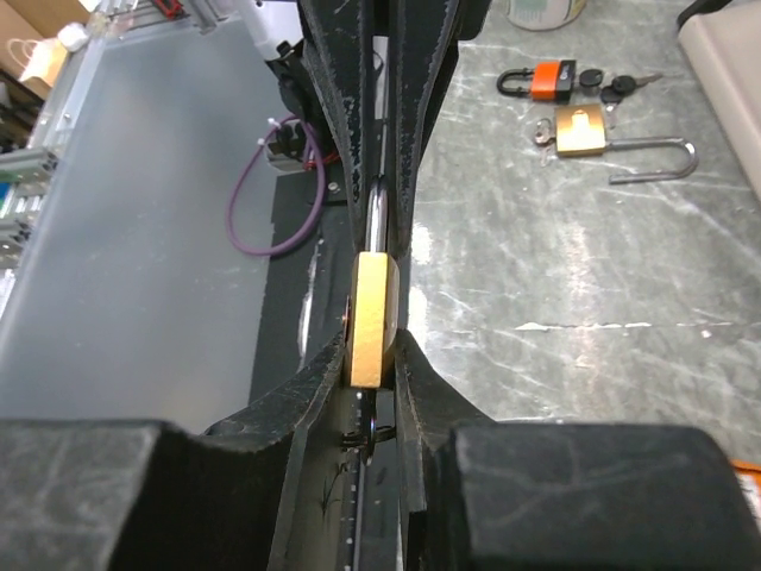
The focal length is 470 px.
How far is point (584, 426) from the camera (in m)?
0.034
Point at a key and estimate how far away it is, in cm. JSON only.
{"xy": [624, 86], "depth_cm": 48.8}
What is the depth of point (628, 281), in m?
0.418
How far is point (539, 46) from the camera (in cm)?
54.9
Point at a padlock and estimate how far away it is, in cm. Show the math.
Location: (553, 77)
Edge pixels: (497, 81), (574, 81)
Apparent size = 574 - 497 = 77 px
Actual size ~ 8.7 cm
Distance from the camera = focal length * actual size / apparent size = 470 * 8.7 / 77 = 53.1 cm
